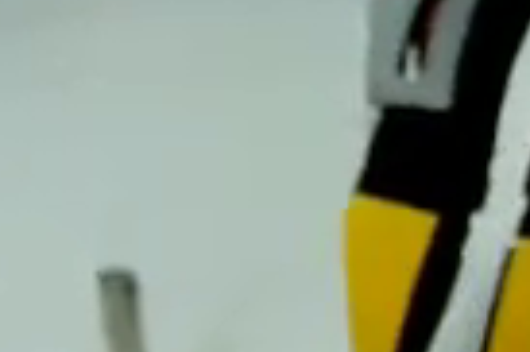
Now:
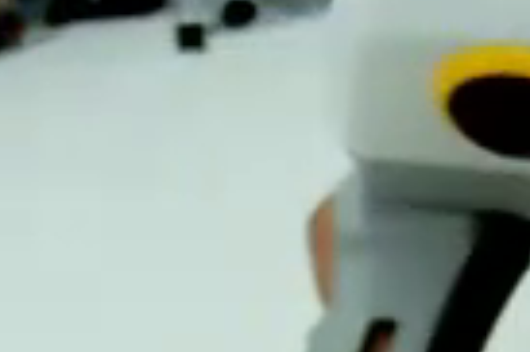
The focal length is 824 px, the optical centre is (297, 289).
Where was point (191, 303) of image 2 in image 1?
[302, 135]
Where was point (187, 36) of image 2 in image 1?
out of view
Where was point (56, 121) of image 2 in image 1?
out of view
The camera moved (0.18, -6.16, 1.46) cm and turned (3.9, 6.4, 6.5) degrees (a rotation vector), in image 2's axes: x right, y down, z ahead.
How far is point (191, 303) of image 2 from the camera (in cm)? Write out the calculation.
Same point in image 1: (302, 135)
Lens distortion: small
Without the rotation = (302, 135) rotated by (-3.9, -6.4, -6.5) degrees = (196, 197)
Shift in y = 197 - 303 = -106 px
Pixels from centre = 197 - 289 = -92 px
Depth = (focal length * move down - pixels from centre * move ahead) / shift = (824 * (-6.16) - (-92) * 1.46) / (-106) = (-5075.84 - (-134.32)) / (-106) = -4941.52 / (-106) = 46.6 cm
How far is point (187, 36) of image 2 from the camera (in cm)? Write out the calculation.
Same point in image 1: out of view, so can't triangulate
Depth by eye ≈ 121.9 cm
